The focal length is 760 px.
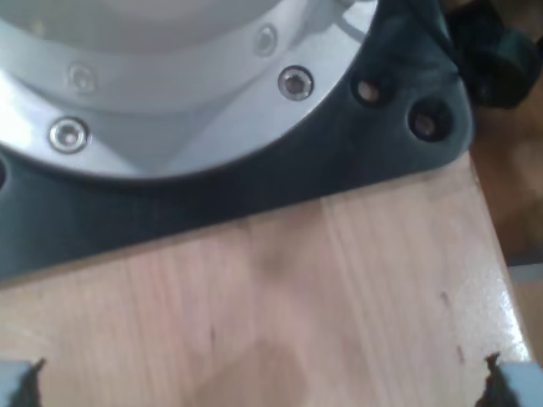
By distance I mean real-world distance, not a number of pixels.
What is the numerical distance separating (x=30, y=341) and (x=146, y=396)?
0.030 meters

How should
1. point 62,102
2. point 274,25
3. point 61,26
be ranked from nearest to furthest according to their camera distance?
point 61,26
point 274,25
point 62,102

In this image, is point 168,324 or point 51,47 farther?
point 168,324

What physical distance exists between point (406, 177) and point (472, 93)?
0.095 ft

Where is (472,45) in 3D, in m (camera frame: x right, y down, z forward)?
(0.052, -0.041, 0.196)

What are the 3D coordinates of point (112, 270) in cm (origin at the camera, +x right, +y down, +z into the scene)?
(-3.8, 1.6, 18.6)

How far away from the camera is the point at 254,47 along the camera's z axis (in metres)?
0.158

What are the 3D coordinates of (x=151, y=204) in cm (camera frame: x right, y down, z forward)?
(-2.9, 0.0, 18.5)

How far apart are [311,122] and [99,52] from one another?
0.236ft

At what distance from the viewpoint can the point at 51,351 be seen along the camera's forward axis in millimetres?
182

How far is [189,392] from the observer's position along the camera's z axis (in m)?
0.184

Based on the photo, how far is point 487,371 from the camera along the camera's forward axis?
0.634 ft

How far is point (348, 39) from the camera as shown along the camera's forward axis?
0.604ft

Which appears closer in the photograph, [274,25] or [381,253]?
[274,25]

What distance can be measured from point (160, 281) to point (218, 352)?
0.022 meters

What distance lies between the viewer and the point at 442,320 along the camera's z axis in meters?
0.194

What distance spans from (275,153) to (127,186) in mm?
37

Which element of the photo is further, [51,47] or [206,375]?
[206,375]

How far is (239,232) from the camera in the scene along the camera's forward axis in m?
0.191

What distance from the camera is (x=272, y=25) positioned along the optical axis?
152 mm

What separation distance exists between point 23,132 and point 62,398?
0.205 feet

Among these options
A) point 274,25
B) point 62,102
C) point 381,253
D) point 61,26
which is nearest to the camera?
point 61,26

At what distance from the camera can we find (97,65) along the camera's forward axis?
14.1 centimetres
